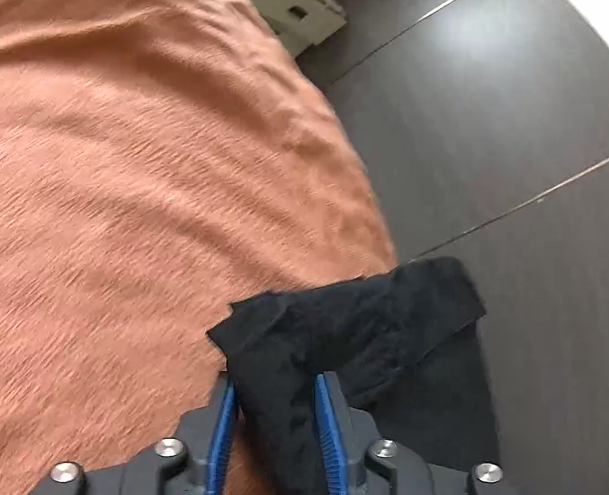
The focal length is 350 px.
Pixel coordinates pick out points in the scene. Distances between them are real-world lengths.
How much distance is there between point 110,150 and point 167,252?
0.149 feet

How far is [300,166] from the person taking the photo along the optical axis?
0.672 ft

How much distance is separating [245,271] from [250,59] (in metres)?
0.151

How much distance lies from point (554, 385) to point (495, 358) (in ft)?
0.718

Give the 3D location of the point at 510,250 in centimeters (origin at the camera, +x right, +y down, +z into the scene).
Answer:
(58.3, -0.9, 86.4)

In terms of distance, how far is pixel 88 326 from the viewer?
0.266ft

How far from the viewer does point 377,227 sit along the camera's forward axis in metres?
0.243

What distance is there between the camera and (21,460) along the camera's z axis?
5.0 cm

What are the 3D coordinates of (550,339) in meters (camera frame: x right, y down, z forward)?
(0.710, 0.231, 0.787)

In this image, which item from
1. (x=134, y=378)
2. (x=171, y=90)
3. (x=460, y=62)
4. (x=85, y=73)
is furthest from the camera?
(x=460, y=62)

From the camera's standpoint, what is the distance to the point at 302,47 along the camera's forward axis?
1.189 m

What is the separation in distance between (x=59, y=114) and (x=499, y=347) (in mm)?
1083

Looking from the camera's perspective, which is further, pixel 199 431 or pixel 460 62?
pixel 460 62

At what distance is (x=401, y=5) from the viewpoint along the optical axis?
97.8cm

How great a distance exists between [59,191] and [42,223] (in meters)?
0.013

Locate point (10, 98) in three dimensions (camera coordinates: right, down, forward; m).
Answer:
(-0.103, -0.059, 0.084)

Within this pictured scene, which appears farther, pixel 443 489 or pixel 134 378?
pixel 134 378

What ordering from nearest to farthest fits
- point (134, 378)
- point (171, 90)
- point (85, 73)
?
point (134, 378), point (85, 73), point (171, 90)

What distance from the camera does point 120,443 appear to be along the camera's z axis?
0.072 m

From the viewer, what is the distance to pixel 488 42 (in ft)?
2.733

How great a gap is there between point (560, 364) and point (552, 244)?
343mm

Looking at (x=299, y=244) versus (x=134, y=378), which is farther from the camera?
(x=299, y=244)

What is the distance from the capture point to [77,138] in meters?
0.102
